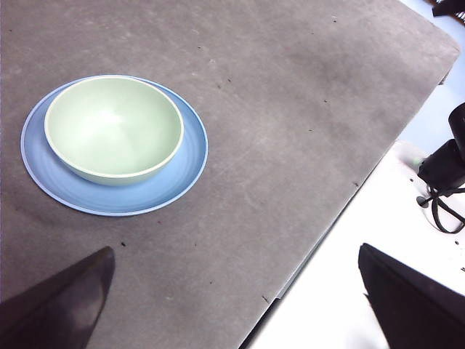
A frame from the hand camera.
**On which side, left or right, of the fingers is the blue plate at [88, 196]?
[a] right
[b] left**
b

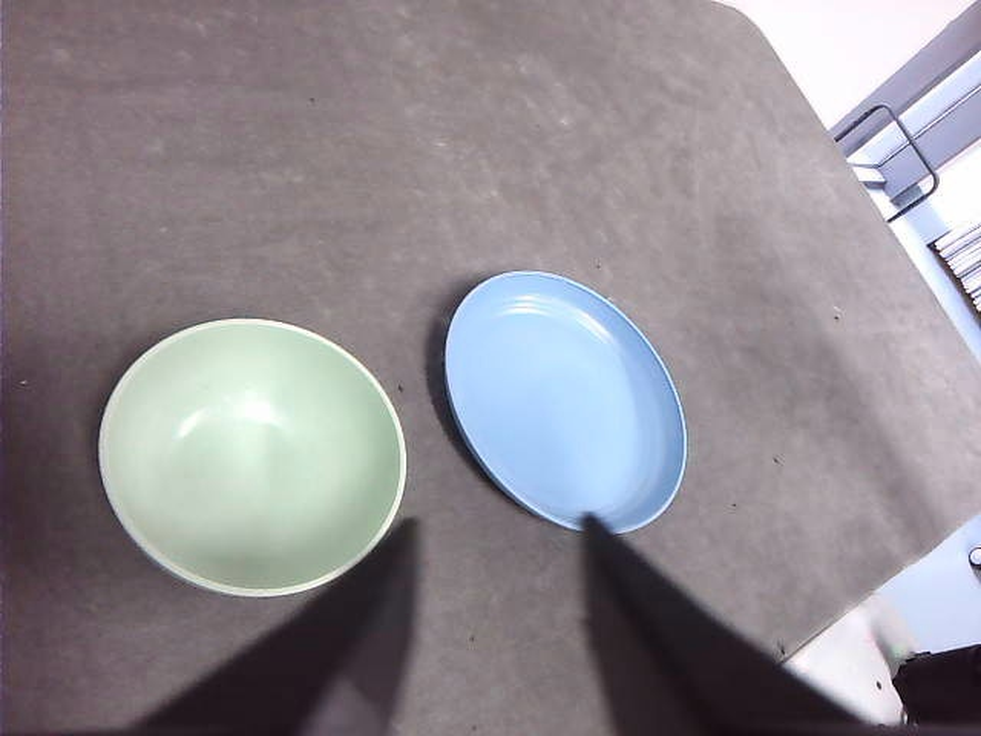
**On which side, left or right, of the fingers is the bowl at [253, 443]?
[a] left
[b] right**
a

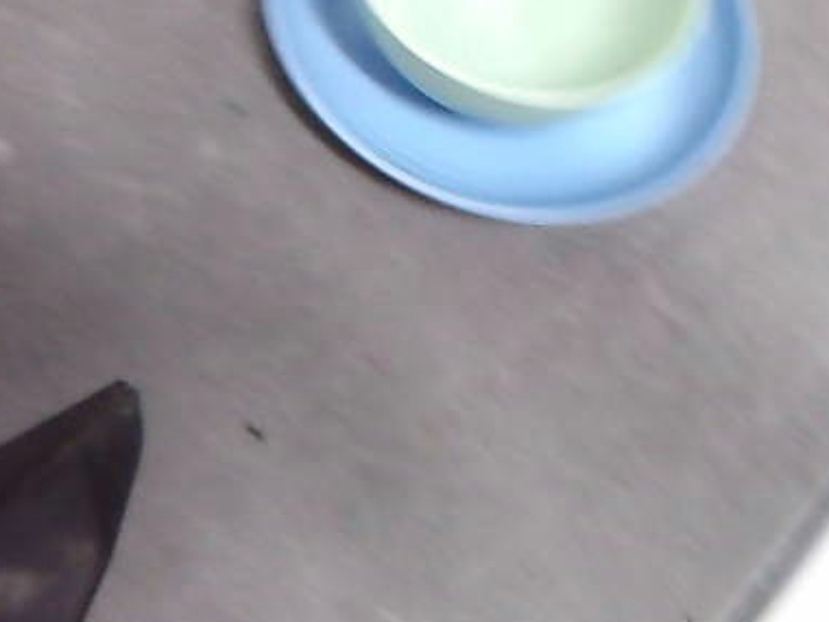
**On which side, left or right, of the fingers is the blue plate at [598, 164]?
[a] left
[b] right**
b

